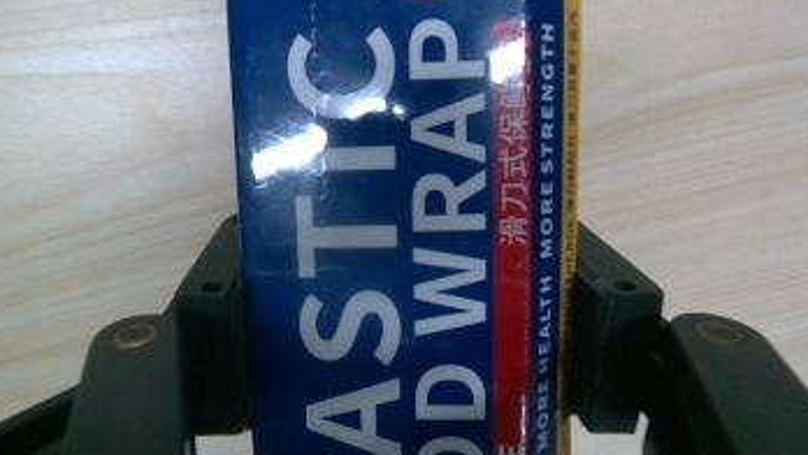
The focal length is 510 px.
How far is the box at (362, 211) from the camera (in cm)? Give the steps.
Physical size: about 4.4 cm
Edge pixels: (240, 211), (572, 211)
Size in pixels = 572 - 240 = 332 px
Distance = focal length * physical size / size in pixels = 510 * 4.4 / 332 = 6.8 cm
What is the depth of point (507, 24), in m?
0.06
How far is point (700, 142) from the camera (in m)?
0.15
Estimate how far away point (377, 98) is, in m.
0.06
